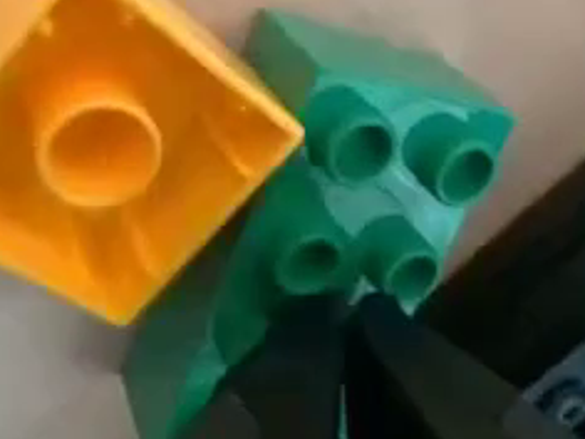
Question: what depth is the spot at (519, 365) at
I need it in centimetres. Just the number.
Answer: 12.3

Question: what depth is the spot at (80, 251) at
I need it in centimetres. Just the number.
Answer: 8.9

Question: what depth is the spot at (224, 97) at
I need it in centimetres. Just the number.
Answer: 8.5

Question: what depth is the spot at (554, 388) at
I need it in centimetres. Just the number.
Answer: 12.3

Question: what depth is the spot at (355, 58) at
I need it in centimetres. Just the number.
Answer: 9.6

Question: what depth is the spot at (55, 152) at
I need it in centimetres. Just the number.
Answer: 8.0

